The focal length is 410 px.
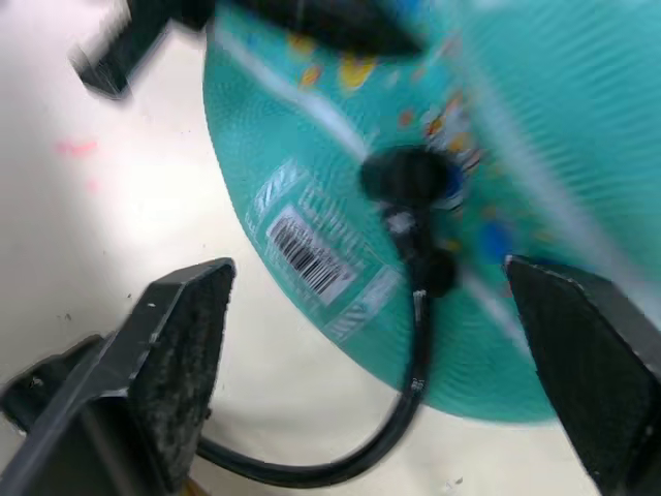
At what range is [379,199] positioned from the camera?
115mm

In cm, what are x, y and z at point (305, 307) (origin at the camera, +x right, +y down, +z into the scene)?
(-0.9, 2.3, 14.1)

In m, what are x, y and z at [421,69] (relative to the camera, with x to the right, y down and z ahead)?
(0.026, -0.048, 0.112)

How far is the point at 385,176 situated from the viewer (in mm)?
108

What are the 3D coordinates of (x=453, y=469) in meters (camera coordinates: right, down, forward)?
(0.060, 0.111, 0.193)

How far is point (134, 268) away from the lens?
0.694 ft

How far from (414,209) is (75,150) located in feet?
0.70

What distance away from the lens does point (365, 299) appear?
12.6cm

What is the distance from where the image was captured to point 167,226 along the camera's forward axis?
0.22 meters

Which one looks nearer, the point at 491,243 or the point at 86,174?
the point at 491,243

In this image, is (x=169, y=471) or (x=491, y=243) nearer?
(x=169, y=471)

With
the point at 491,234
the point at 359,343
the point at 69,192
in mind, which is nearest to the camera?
the point at 491,234

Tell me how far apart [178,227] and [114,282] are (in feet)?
0.14

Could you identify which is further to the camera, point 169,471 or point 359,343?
point 359,343

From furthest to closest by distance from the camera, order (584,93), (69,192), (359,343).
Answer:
(69,192), (359,343), (584,93)

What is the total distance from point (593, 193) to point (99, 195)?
0.23 meters

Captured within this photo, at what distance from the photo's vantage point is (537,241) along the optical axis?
0.09m

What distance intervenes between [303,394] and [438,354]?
0.10 metres

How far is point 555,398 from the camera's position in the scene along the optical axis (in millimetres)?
81

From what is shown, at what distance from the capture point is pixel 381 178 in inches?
4.32

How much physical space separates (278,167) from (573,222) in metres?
0.09

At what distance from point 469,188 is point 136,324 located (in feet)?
0.27

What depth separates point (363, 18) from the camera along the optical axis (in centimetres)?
11.7
